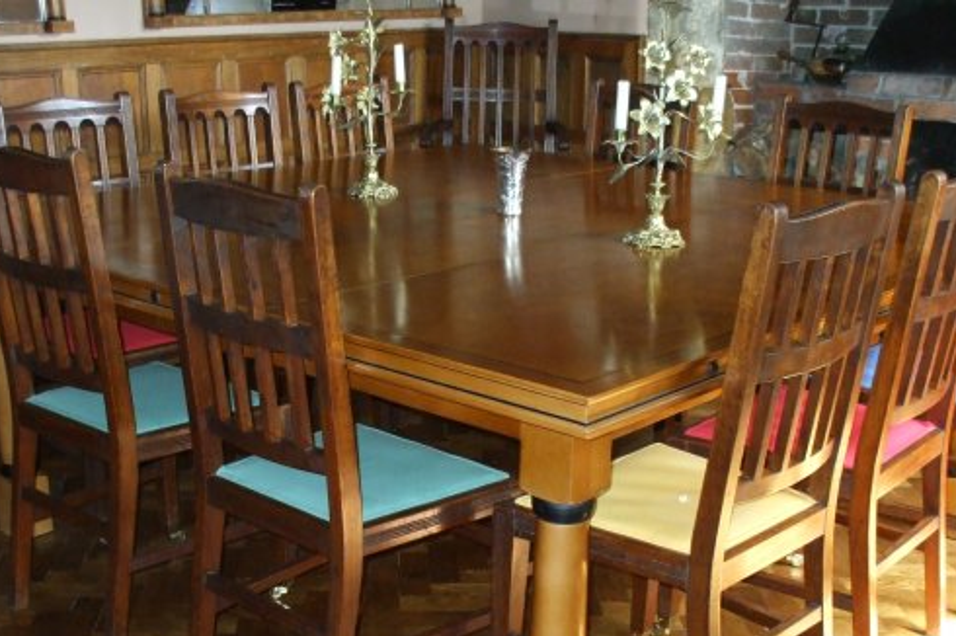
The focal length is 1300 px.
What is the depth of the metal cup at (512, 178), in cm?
290.2
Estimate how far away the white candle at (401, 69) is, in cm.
318.9
